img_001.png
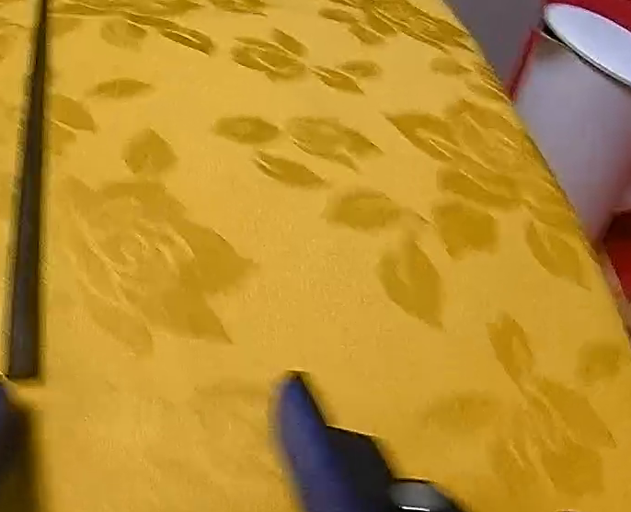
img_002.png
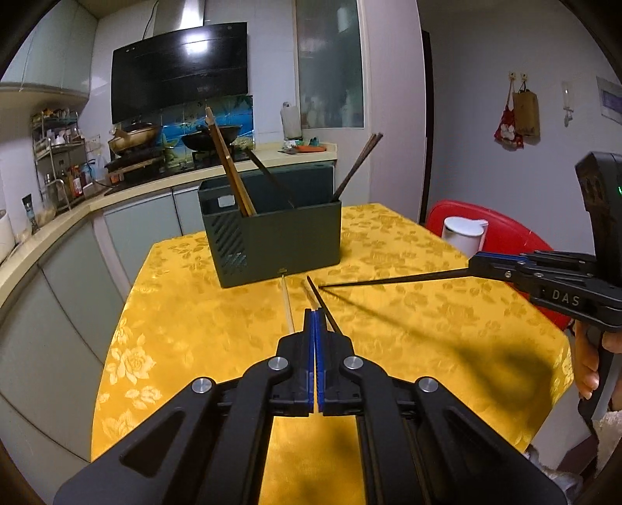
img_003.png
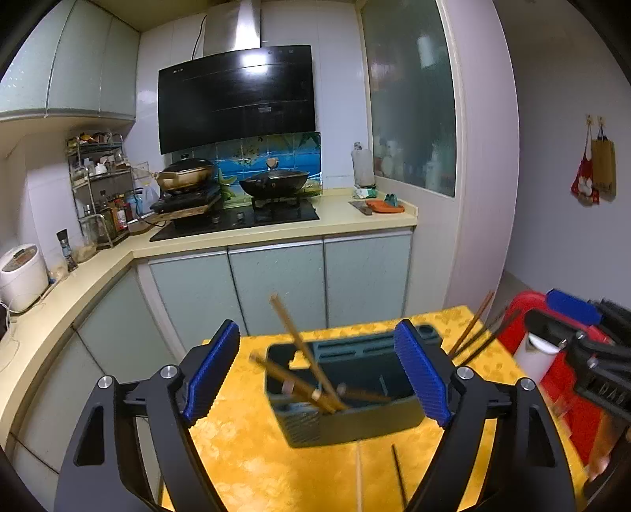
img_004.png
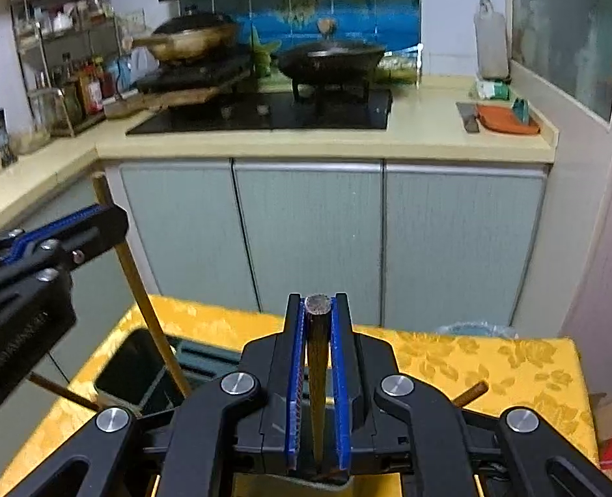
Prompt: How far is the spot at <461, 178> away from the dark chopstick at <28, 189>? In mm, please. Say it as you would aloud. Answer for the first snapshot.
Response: One hundred forty-seven millimetres

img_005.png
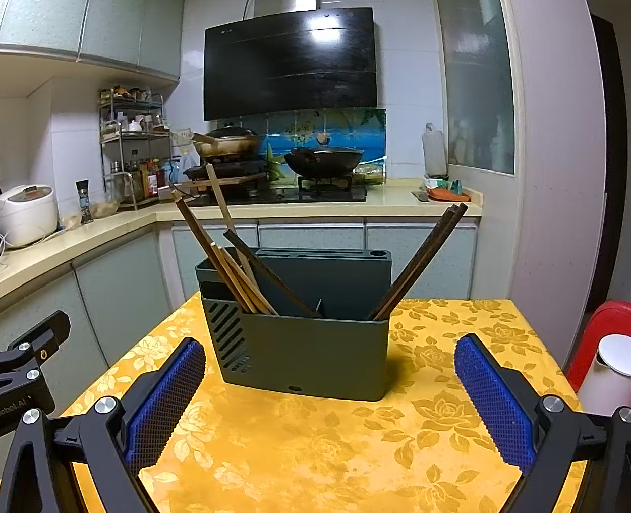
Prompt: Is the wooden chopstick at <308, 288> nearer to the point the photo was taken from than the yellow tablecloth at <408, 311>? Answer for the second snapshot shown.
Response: No

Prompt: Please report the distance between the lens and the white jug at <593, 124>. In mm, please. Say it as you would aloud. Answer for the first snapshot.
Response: Four hundred sixteen millimetres

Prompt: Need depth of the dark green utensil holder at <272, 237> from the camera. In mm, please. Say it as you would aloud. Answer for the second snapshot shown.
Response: Three hundred fifty-three millimetres

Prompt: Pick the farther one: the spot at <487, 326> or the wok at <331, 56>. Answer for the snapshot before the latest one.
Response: The spot at <487, 326>

